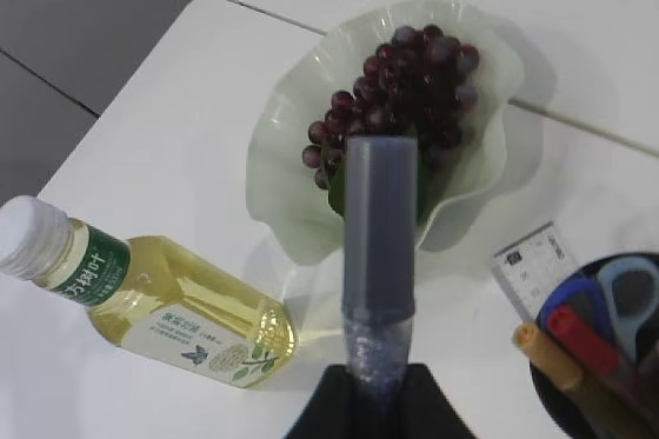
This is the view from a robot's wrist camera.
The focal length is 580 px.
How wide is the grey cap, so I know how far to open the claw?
0.012m
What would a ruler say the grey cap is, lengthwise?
0.033m
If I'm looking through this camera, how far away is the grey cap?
0.098m
